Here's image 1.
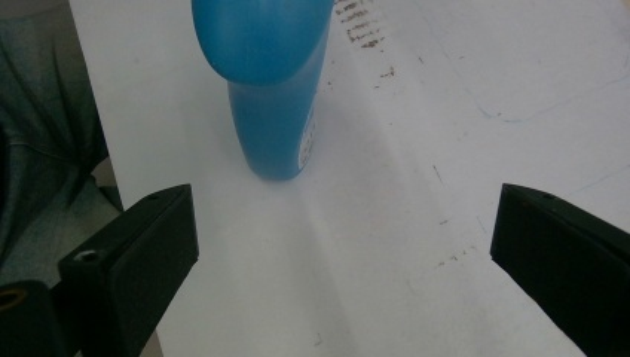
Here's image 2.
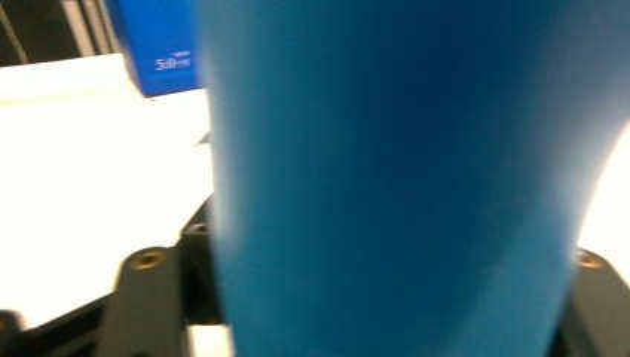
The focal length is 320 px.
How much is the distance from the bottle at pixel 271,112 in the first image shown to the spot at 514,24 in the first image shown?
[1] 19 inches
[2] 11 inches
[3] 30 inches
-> 2
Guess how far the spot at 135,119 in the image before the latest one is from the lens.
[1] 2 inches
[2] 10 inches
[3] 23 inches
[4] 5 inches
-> 2
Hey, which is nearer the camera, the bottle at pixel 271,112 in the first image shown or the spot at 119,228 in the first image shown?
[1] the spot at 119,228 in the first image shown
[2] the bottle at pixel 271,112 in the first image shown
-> 1
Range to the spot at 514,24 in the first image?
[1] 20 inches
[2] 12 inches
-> 2
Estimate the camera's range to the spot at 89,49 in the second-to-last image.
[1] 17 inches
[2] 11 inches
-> 2
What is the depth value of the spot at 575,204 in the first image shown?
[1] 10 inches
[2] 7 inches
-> 1
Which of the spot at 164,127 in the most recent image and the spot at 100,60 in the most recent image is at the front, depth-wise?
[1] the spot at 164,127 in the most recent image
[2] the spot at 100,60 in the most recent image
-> 1
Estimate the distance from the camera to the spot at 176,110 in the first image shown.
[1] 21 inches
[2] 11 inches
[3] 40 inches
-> 2
